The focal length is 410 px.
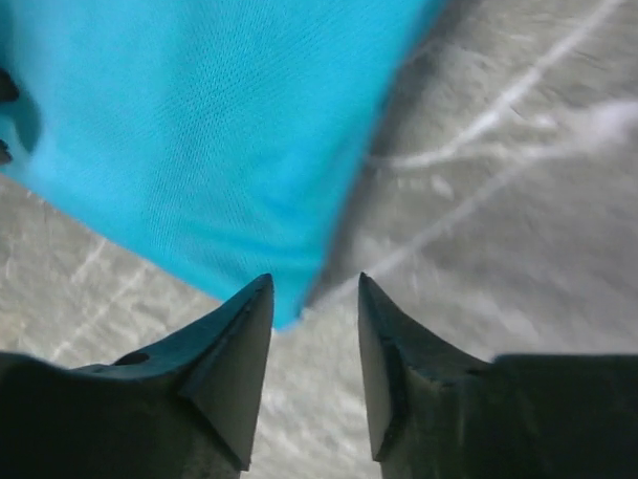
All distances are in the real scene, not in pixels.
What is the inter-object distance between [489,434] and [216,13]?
145 millimetres

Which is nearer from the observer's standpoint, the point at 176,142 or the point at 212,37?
the point at 212,37

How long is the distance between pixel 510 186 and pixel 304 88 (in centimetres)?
8.0

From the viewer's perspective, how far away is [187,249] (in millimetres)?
176

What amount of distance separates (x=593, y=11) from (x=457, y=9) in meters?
0.038

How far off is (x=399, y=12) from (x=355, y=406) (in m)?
0.201

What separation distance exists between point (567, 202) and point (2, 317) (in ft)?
1.430

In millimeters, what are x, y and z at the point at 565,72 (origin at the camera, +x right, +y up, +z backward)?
(76, 51, -123)

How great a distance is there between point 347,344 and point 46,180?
17.1cm

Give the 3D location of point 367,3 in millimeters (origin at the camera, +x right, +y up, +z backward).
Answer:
(14, 70, -120)

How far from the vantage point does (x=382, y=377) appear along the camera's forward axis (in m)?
0.079

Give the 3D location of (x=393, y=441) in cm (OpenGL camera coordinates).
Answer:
(1.3, -3.5, -7.0)

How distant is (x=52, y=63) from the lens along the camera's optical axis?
6.80 inches

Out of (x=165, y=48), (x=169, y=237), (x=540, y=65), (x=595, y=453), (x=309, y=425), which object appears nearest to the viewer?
(x=595, y=453)

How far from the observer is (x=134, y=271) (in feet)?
0.842

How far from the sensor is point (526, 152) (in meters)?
0.138

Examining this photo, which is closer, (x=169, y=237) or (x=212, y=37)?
(x=212, y=37)

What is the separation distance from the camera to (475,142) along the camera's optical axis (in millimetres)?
143

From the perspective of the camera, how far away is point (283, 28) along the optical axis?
0.128 metres

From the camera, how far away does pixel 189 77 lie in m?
0.147

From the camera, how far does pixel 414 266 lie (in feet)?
0.580

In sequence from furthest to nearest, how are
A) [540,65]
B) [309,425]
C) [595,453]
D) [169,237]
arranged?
[309,425] → [169,237] → [540,65] → [595,453]

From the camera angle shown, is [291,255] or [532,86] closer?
[532,86]
